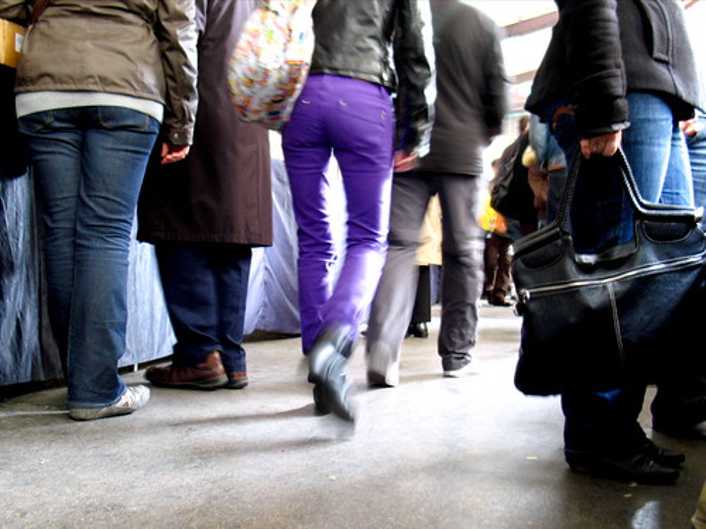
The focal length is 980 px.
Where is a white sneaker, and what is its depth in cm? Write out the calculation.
Position in the image: (116, 408)
Opposite edges: (69, 416), (148, 394)
Size in the image = √((148 - 69)² + (416 - 394)²) = 82 px
True size ≈ 25.0 cm
Depth = focal length · true size / size in the image = 980 · 25.0 / 82 = 298.8 cm
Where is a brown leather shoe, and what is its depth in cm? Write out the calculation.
Position in the image: (191, 374)
Opposite edges: (146, 377), (225, 373)
Size in the image = √((225 - 146)² + (377 - 373)²) = 79 px
True size ≈ 27.0 cm
Depth = focal length · true size / size in the image = 980 · 27.0 / 79 = 334.9 cm
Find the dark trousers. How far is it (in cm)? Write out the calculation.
Position in the image: (206, 299)
Opposite edges: (198, 244), (228, 371)
Size in the image = √((228 - 198)² + (371 - 244)²) = 130 px
True size ≈ 45.2 cm
Depth = focal length · true size / size in the image = 980 · 45.2 / 130 = 340.7 cm
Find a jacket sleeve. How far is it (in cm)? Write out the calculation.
Position in the image: (494, 85)
Opposite edges: (494, 26), (494, 136)
Size in the image = 136 - 26 = 110 px
True size ≈ 40.1 cm
Depth = focal length · true size / size in the image = 980 · 40.1 / 110 = 357.3 cm
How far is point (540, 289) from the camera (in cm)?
231.8
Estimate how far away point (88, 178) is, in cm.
288.7
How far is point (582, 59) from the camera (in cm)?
237.8
